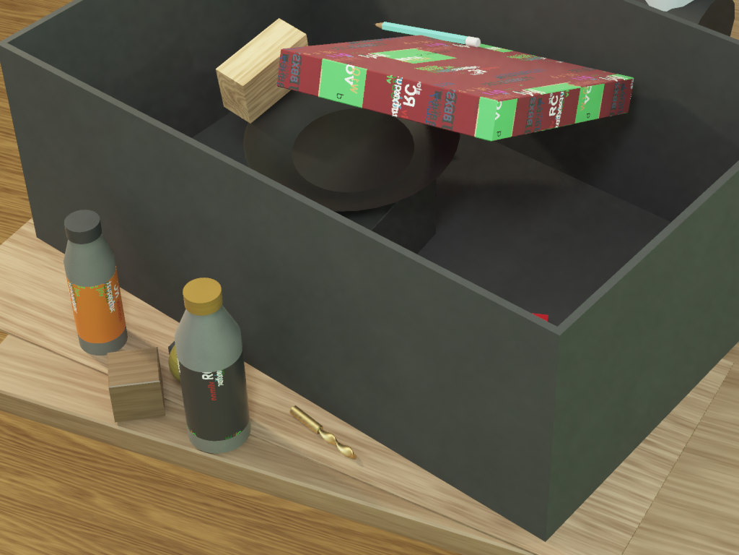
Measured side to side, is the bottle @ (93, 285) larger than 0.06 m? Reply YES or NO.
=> NO
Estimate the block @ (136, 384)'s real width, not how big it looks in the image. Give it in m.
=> 0.05 m
